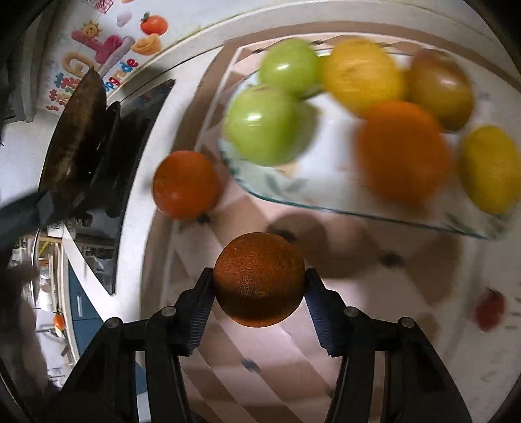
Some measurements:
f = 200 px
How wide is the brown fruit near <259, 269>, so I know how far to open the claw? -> 0.046 m
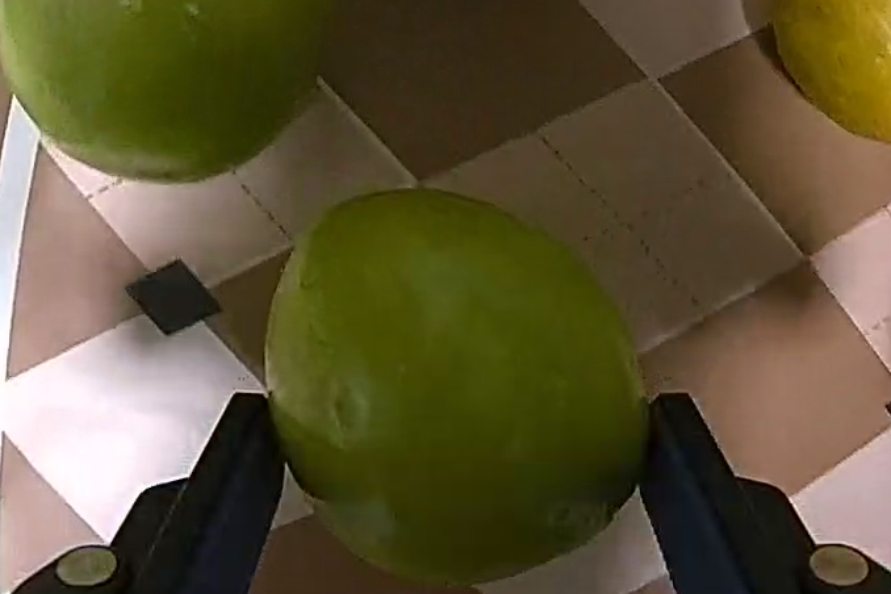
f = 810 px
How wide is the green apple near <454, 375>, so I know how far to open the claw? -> 0.048 m
